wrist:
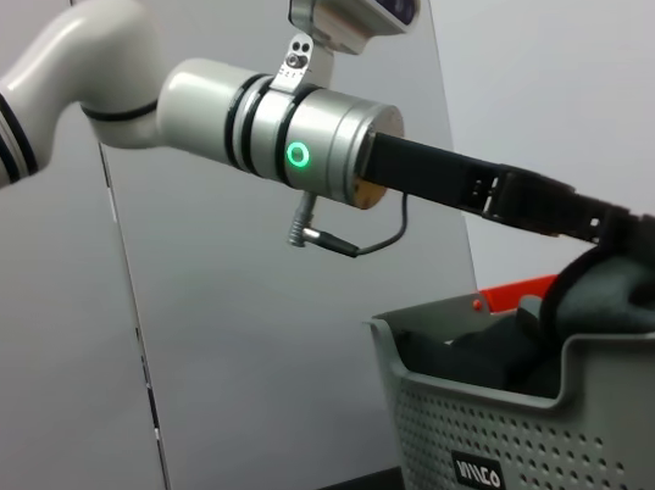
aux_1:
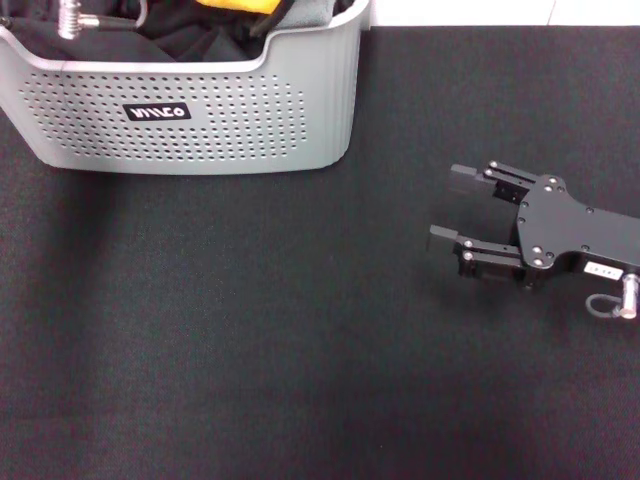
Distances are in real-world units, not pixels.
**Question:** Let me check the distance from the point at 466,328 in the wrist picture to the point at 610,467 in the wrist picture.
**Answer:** 30.8 centimeters

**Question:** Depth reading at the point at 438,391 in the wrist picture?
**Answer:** 47.7 centimeters

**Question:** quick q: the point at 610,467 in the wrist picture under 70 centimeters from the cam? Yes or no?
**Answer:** yes

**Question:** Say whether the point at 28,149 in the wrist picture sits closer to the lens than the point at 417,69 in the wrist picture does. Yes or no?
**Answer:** yes

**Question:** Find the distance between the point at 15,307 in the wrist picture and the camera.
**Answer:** 70.4 centimeters

